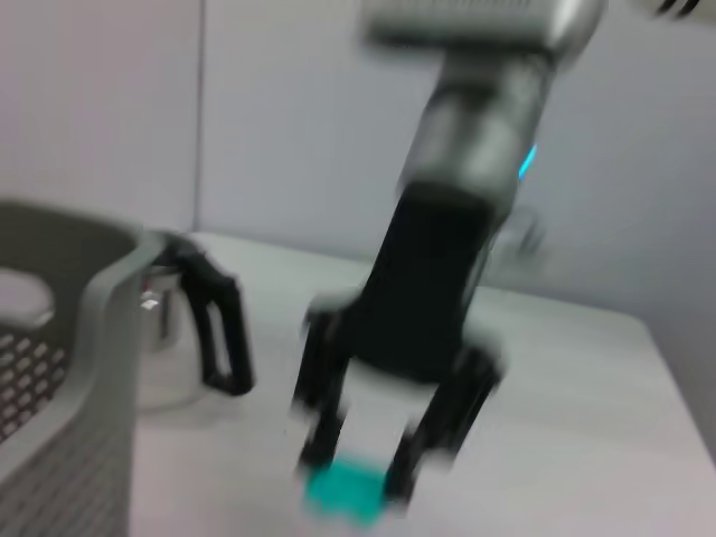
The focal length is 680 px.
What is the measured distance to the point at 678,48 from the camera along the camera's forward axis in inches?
29.46

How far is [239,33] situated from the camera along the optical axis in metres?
0.814

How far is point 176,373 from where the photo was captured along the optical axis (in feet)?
1.817

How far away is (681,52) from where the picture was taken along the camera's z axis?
74.9 cm

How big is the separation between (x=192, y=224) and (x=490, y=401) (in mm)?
494

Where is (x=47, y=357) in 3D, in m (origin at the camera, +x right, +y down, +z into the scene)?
(-0.147, 0.041, 0.335)

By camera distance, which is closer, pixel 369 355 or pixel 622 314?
pixel 369 355

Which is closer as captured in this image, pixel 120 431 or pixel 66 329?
pixel 120 431

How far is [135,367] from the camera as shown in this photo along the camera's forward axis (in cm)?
29.1

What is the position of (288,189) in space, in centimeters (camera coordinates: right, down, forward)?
(-8.0, -10.8, 87.5)

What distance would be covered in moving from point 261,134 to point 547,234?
376 millimetres

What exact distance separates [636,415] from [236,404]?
1.132 ft

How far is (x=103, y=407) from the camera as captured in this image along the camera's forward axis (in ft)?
0.869

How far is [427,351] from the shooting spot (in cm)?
30.4

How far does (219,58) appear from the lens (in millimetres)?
829

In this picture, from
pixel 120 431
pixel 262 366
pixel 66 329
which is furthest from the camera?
pixel 262 366

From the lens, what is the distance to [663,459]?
0.538 m

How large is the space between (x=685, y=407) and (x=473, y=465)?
252mm

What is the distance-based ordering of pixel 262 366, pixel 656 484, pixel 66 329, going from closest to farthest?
pixel 66 329
pixel 656 484
pixel 262 366

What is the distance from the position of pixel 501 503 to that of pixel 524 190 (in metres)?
0.460

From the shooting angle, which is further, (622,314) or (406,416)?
(622,314)

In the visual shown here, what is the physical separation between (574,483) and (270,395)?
9.37 inches

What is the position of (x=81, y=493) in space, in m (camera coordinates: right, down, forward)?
(-0.102, 0.083, 0.260)
